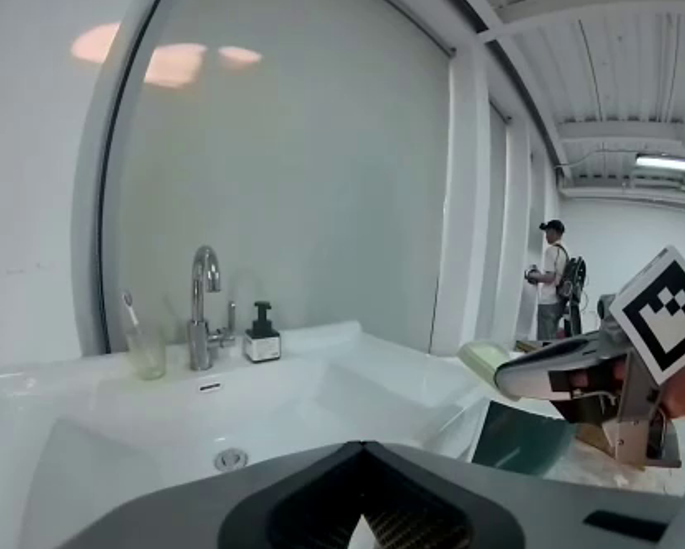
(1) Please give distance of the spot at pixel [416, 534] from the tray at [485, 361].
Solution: about 8.8 in
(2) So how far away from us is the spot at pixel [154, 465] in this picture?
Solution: about 12.5 in
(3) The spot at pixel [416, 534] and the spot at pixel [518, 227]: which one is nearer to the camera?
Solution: the spot at pixel [416, 534]
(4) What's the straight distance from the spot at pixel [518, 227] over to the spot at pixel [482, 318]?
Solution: about 36.2 in
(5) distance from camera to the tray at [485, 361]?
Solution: about 9.3 in
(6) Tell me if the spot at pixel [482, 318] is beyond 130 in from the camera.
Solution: no
